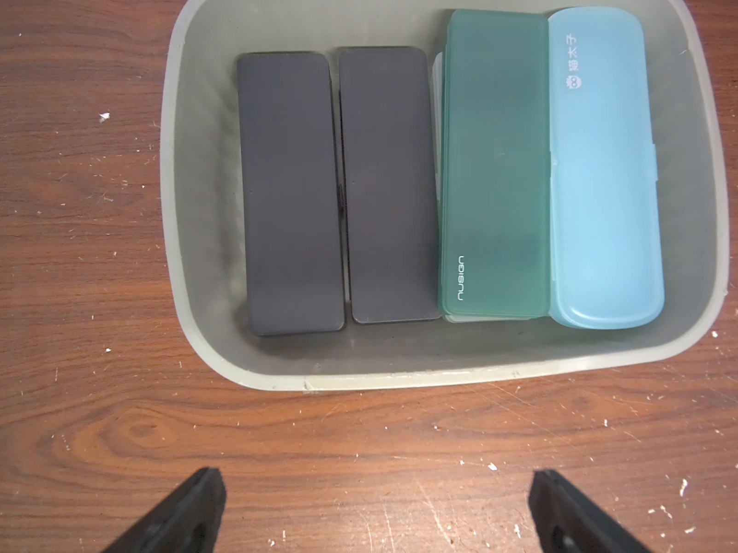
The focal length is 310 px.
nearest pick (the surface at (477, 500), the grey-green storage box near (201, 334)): the grey-green storage box near (201, 334)
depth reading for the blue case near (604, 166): 220 millimetres
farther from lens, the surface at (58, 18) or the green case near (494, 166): the surface at (58, 18)
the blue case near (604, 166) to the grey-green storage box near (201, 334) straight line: 289 millimetres
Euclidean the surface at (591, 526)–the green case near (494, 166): 198 millimetres
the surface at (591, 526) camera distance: 64 millimetres
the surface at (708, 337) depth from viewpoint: 257 millimetres
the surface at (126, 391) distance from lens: 242 millimetres
